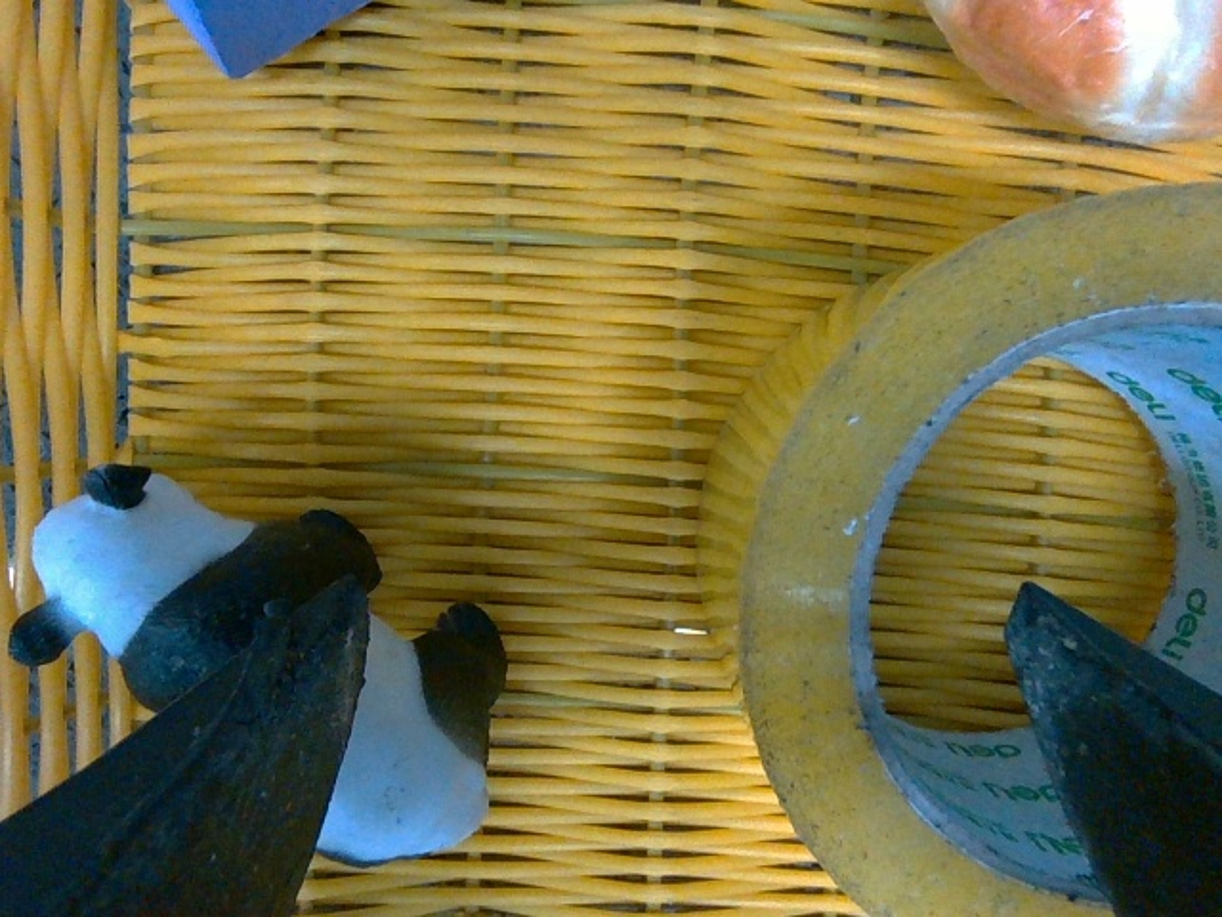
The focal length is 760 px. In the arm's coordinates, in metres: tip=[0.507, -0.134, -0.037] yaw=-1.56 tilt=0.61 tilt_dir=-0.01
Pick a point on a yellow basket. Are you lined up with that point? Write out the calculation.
Yellow basket: pixel (472, 262)
Going straight down, the gripper lands at: (656, 585)
Error right in the picture ~ -0.035 m
Error up in the picture ~ 0.059 m
Picture right, in the arm's axes = (cos(yaw), sin(yaw)) = (cos(-1.56), sin(-1.56)) = (0.011, -1.000)
Picture up, in the arm's axes = (-sin(yaw), cos(yaw)) = (1.000, 0.011)
Move = error right * picture right + error up * picture up = -0.035 * (0.011, -1.000) + 0.059 * (1.000, 0.011) = (0.059, 0.036) m
Goal = tip + move = (0.507, -0.134) + (0.059, 0.036) = (0.566, -0.098) m
Distance to move = sqrt(0.059**2 + 0.036**2) = 0.069 m
Lined up (within 0.02 m)? 0.069 >= 0.02, so no
